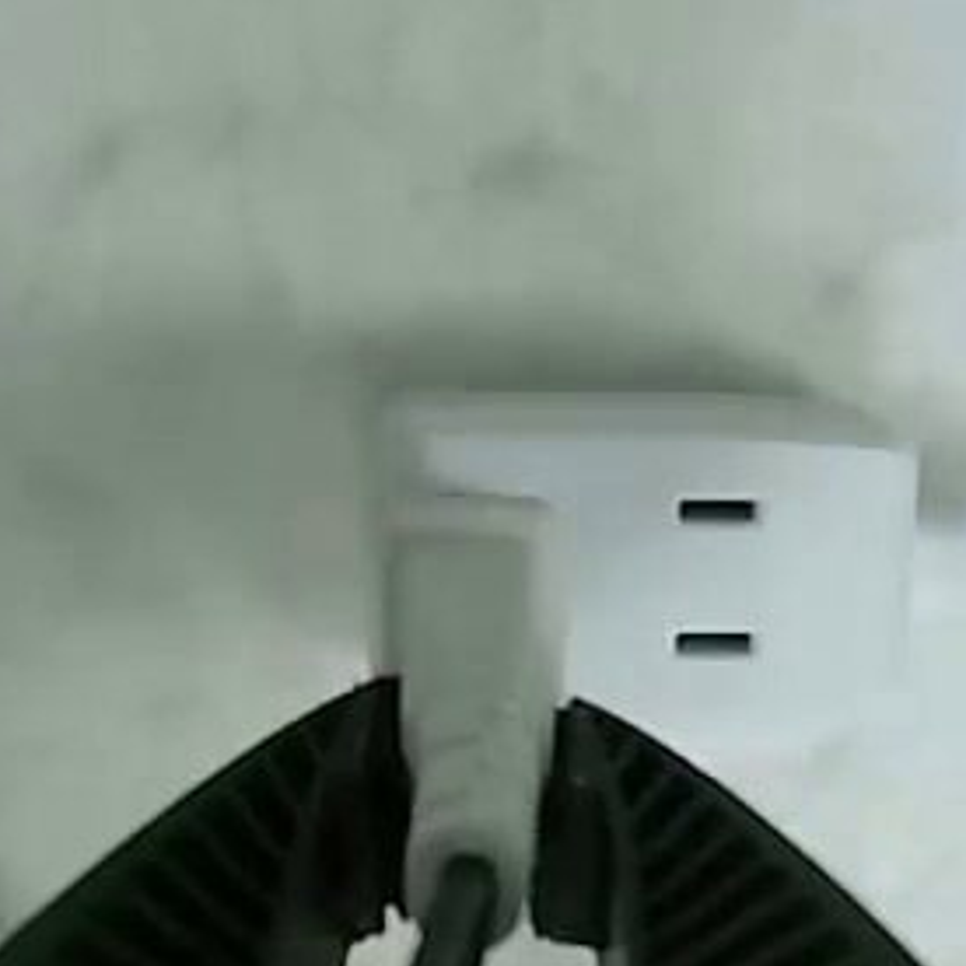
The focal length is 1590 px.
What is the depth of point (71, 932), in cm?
10.3
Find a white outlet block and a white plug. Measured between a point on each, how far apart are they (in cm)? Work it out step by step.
White outlet block: at (806, 586), depth ≈ 15.9 cm
White plug: at (460, 631), depth ≈ 13.7 cm
Difference in the image plane ≈ 3.4 cm
Depth difference = 15.9 - 13.7 = 2.2 cm
Straight-line distance = √(difference in the image plane² + depth difference²) = √(3.4² + 2.2²) = 4.0 cm
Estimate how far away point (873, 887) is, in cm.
17.7
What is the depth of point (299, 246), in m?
0.159
